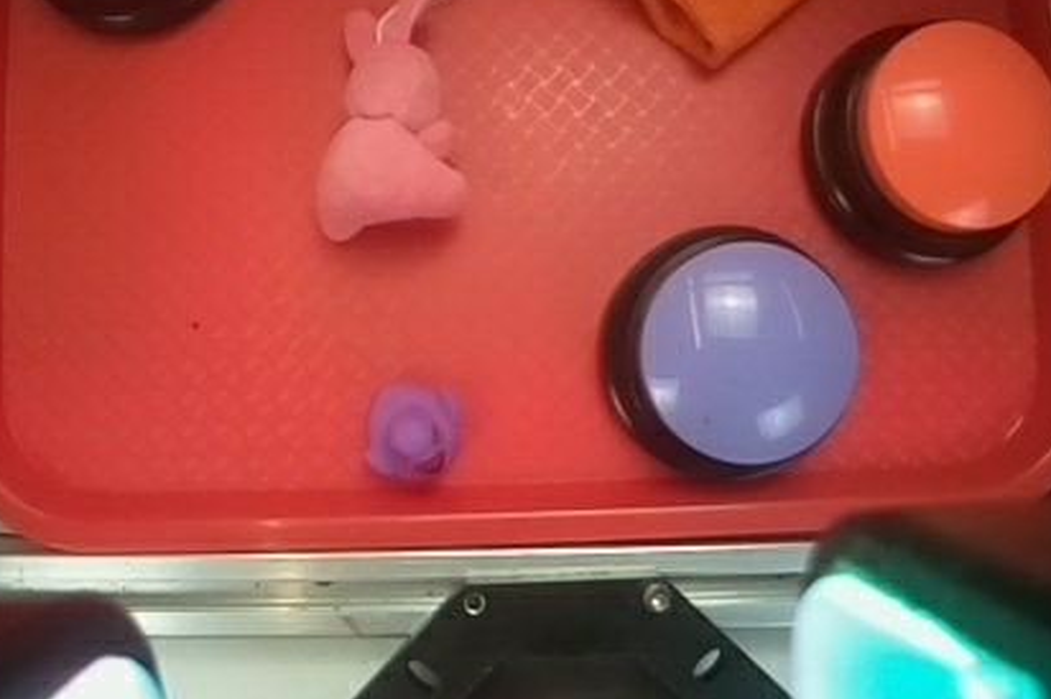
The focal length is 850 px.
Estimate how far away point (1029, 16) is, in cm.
29.4
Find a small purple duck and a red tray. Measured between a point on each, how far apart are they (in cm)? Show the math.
Small purple duck: at (411, 427), depth ≈ 26.6 cm
Red tray: at (230, 463), depth ≈ 28.3 cm
Offset in the image plane ≈ 6.4 cm
Depth offset = 28.3 - 26.6 = 1.7 cm
Straight-line distance = sqrt(offset in the image plane^2 + depth offset^2) = sqrt(6.4^2 + 1.7^2) = 6.6 cm
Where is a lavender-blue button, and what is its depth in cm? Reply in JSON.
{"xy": [738, 350], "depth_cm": 25.6}
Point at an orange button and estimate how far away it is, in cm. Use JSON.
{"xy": [947, 131], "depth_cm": 26.3}
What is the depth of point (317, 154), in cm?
29.1
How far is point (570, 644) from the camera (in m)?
0.26
